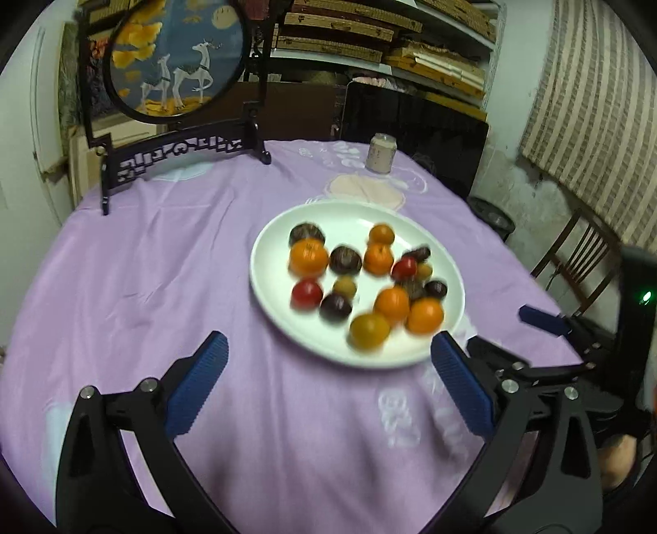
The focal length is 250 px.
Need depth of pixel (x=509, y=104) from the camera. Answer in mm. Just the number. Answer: 1080
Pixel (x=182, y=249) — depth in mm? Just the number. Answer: 292
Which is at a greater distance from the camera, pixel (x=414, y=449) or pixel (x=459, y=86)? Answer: pixel (x=459, y=86)
